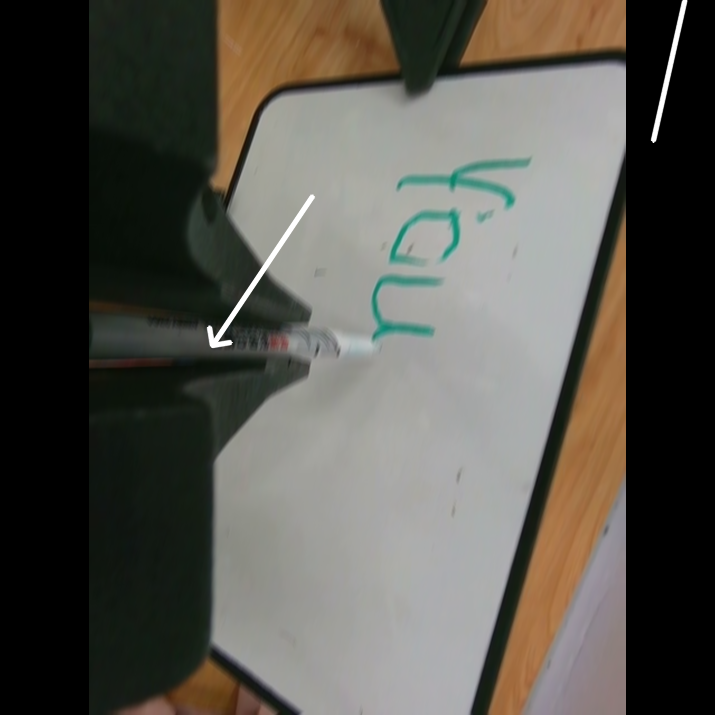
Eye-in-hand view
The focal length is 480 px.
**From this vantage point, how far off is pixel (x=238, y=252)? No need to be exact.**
91 millimeters

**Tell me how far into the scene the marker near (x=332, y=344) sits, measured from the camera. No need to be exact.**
160 millimeters

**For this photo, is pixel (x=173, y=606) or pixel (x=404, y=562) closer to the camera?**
pixel (x=173, y=606)

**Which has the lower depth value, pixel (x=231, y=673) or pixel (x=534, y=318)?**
pixel (x=534, y=318)

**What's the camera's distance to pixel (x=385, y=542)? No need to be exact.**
191 millimeters

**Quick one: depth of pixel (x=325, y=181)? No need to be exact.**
250 millimeters

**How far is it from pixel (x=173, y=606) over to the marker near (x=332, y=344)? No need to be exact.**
130 millimeters

